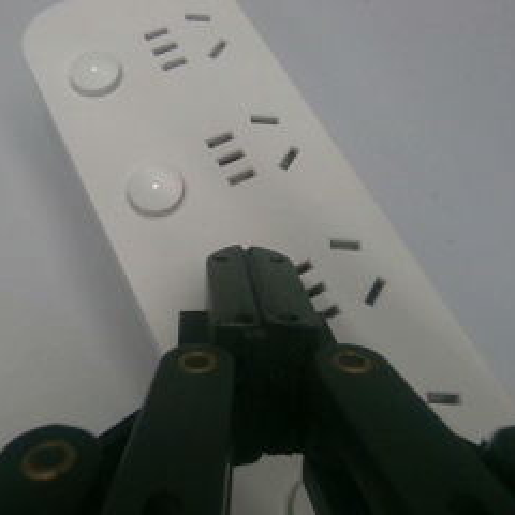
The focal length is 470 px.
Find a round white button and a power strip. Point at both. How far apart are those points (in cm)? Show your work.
Round white button: at (97, 67), depth ≈ 13.1 cm
Power strip: at (213, 168), depth ≈ 12.3 cm
Difference in the image plane ≈ 4.4 cm
Depth difference = 13.1 - 12.3 = 0.8 cm
Straight-line distance = √(difference in the image plane² + depth difference²) = √(4.4² + 0.8²) = 4.5 cm
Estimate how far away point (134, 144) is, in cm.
12.5
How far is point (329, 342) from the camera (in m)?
0.080
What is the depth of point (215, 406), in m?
0.061
